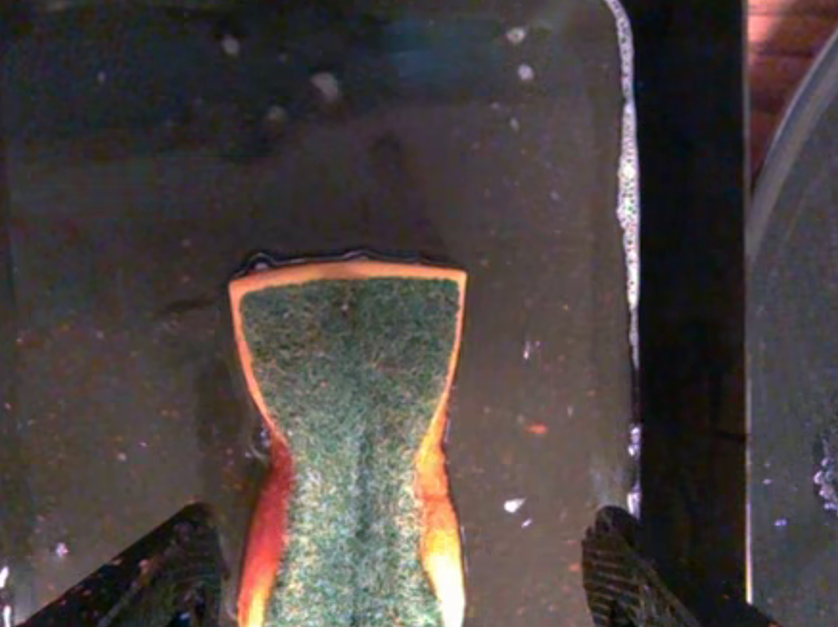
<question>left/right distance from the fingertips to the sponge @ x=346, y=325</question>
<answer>Left 12 millimeters</answer>
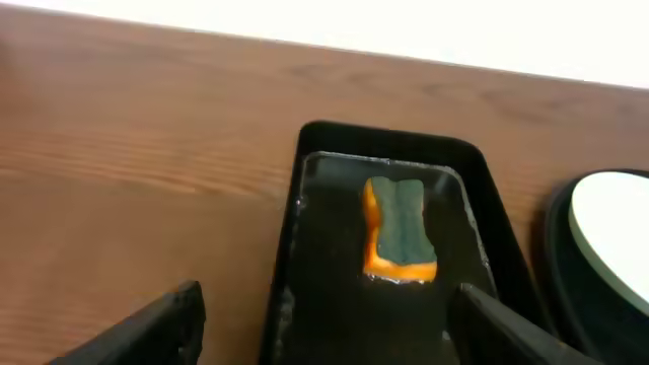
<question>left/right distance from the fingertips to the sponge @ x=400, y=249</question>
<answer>Right 57 millimeters</answer>
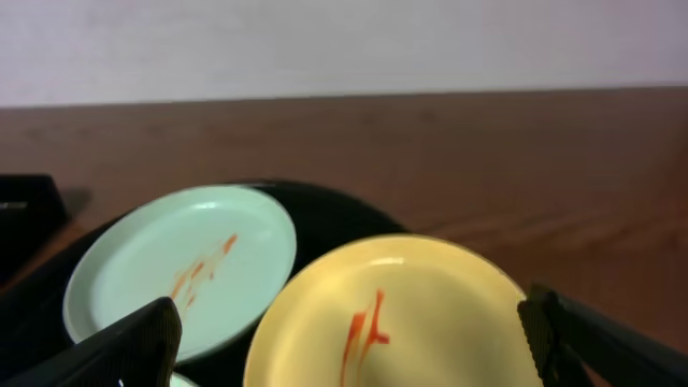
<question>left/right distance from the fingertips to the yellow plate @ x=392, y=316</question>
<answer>Right 38 millimeters</answer>
